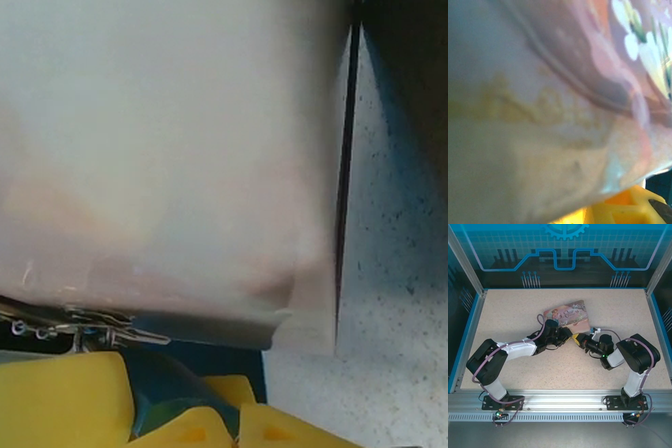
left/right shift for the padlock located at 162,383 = left 1.4 centimetres
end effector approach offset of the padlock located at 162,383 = 1.0 centimetres
